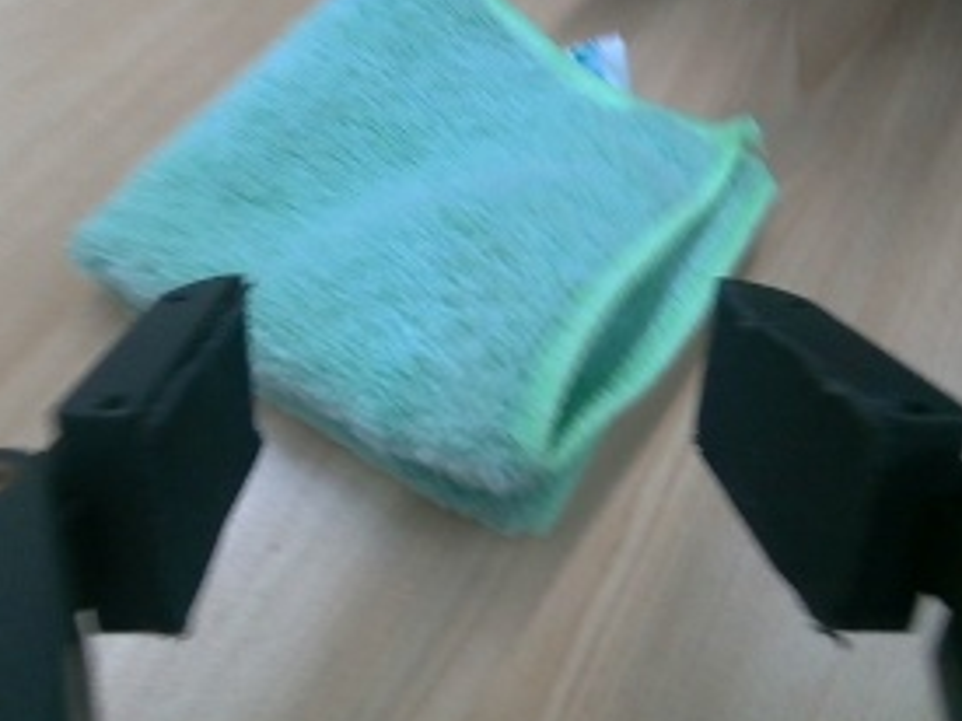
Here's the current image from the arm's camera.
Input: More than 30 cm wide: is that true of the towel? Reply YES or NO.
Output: NO
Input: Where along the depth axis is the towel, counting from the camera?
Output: About 18.8 cm
